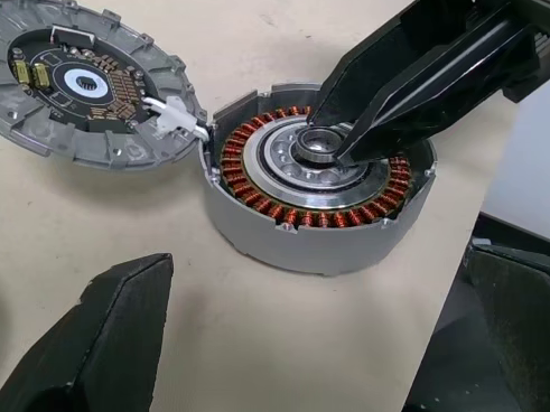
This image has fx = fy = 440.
i need the depth for point (446, 214)
Answer in cm.
19

i need the depth for the motor housing at (318, 184)
Answer in cm.
16

i need the depth for point (343, 301)
Answer in cm.
16

